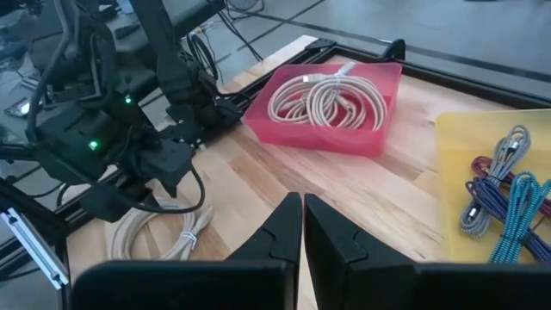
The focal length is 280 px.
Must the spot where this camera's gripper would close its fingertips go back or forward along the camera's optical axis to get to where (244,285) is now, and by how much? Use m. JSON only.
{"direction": "back", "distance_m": 0.073}

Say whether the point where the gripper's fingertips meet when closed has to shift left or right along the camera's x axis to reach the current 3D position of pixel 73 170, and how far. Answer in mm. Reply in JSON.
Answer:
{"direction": "left", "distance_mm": 216}

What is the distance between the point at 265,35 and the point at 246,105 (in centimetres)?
252.6

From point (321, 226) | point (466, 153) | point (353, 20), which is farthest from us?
point (353, 20)

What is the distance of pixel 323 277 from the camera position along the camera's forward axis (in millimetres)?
78

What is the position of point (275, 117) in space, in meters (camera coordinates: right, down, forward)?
(-0.002, -0.071, 0.507)

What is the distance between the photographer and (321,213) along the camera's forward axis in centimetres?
8.6

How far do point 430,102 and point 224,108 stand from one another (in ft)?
1.307

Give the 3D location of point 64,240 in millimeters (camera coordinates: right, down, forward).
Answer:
(-409, 161, 538)

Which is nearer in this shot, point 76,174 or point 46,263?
point 76,174

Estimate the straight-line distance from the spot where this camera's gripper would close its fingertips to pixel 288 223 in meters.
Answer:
0.032

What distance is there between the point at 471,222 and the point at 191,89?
1.568 feet

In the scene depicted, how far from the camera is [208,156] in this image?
0.583 m

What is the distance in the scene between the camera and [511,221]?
29.7cm

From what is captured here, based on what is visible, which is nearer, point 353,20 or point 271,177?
point 271,177

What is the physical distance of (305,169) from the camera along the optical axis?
0.479m

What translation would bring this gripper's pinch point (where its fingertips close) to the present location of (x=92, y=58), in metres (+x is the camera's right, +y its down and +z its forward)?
(-0.195, -0.117, 0.171)

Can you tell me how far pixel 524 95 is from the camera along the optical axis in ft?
1.390

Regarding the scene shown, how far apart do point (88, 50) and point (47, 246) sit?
14.61 inches

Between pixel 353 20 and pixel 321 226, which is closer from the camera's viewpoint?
pixel 321 226

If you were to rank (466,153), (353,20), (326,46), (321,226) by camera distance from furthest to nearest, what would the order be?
1. (353,20)
2. (326,46)
3. (466,153)
4. (321,226)

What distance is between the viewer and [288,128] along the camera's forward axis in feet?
1.560

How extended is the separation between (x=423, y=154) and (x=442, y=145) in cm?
3.2

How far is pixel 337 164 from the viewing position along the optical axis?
0.462 m

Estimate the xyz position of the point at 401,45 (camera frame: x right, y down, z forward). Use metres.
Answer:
(0.266, -0.238, 0.593)

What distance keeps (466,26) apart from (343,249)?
2443 mm

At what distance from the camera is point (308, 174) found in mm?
469
